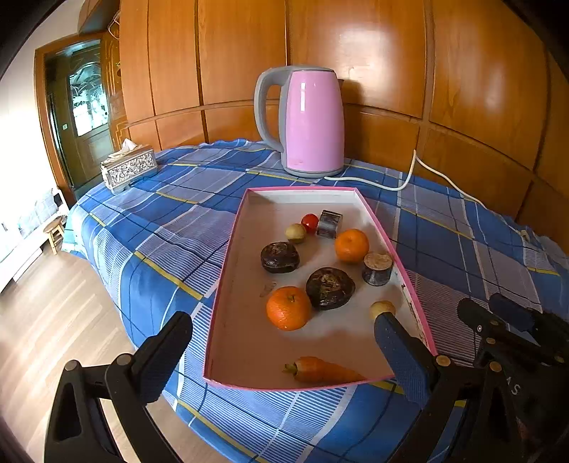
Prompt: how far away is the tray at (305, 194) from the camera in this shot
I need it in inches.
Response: roughly 14.2 in

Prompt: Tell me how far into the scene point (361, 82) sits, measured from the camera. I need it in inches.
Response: roughly 16.7 in

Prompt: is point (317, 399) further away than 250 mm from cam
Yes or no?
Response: no

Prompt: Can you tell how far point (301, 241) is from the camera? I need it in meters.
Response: roughly 0.284 m

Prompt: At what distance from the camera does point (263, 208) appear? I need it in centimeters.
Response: roughly 35.9 cm

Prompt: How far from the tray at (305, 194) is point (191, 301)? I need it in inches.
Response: roughly 9.7 in

